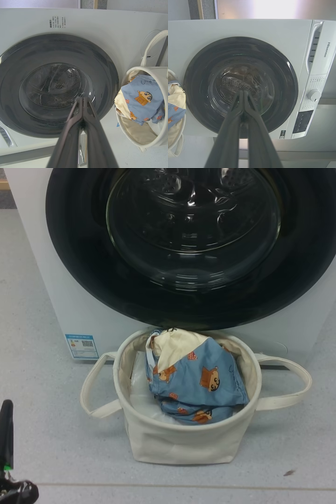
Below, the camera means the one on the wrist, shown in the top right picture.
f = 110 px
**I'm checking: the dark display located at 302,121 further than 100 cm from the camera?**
no

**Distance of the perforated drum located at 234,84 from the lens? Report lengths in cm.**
about 55 cm

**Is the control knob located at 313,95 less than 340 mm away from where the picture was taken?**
no

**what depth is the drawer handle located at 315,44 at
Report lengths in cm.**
about 44 cm

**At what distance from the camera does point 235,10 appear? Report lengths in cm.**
about 115 cm

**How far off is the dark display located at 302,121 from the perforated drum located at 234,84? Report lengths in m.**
about 0.41 m

